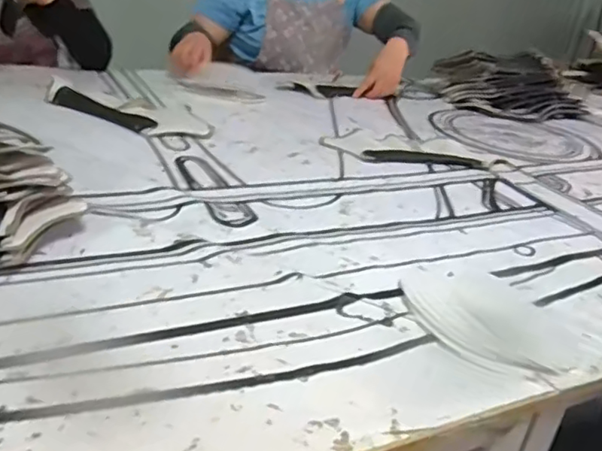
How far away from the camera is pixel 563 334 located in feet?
2.062

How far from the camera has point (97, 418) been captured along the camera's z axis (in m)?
0.453

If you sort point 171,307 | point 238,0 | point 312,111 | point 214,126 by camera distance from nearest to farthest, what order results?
point 171,307, point 214,126, point 312,111, point 238,0

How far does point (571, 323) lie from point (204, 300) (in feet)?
1.329

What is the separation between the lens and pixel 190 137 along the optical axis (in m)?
1.038

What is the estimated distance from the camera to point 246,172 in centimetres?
92.4

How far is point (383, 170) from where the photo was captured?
101.4 centimetres

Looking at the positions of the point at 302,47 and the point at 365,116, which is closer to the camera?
the point at 365,116

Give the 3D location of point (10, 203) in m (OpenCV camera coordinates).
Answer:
(-0.296, -0.023, 0.612)

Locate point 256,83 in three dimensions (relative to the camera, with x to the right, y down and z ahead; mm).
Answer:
(-108, -343, 1435)

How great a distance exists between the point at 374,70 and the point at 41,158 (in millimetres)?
975

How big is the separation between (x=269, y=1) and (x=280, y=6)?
0.034 metres

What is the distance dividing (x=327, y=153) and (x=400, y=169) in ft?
0.433

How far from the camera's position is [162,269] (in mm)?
640

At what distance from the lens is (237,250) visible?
0.697 m

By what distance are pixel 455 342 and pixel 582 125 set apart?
1086 mm

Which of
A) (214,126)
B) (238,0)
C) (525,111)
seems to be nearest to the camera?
(214,126)

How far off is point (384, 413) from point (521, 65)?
4.209 feet

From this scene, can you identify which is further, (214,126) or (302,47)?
(302,47)

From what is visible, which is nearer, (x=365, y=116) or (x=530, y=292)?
(x=530, y=292)

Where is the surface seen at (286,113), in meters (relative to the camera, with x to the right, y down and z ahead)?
(-0.030, -0.232, 1.232)

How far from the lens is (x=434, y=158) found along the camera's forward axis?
1.091 m

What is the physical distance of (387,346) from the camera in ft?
1.903
